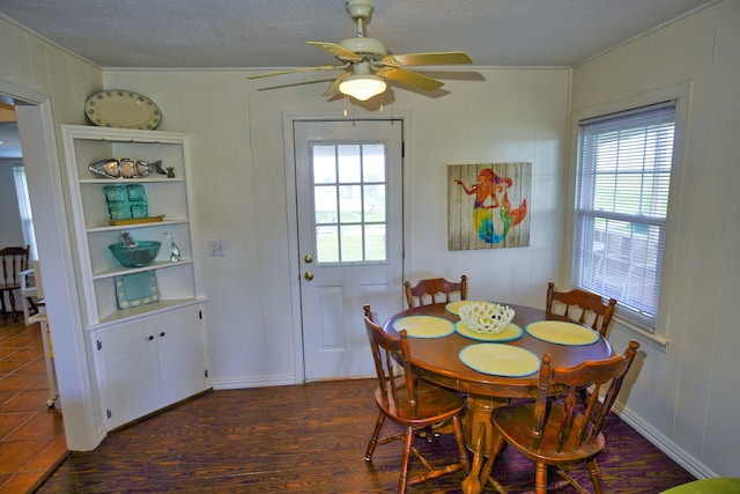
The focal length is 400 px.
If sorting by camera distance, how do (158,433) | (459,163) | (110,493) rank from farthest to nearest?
(459,163) → (158,433) → (110,493)

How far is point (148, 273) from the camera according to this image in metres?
2.89

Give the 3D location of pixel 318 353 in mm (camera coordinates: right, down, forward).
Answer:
(-409, 847, 3203)

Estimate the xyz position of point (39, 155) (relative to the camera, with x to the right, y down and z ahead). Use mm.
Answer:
(-1773, -491, 2162)

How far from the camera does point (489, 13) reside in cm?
196

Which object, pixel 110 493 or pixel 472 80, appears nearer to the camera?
pixel 110 493

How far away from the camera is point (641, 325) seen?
247 cm

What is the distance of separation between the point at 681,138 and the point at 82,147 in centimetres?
346

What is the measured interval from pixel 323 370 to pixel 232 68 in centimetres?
235

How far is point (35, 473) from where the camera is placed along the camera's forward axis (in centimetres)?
222

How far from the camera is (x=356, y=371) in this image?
325cm

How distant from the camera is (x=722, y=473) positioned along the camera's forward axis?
1.98 metres

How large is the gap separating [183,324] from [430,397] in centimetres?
186

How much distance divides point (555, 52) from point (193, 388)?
3.45 meters

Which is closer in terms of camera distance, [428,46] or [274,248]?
[428,46]

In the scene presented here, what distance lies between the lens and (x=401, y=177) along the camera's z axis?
304 cm

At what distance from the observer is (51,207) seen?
2209 mm

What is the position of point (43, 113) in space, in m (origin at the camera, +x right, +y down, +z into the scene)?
(-1.74, -0.71, 2.15)

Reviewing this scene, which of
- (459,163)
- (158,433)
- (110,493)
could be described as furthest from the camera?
(459,163)

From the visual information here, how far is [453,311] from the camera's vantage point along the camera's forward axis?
246cm

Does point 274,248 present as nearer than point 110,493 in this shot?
No

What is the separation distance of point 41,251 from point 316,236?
1.65 m

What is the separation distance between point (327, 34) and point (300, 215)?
1.27 meters
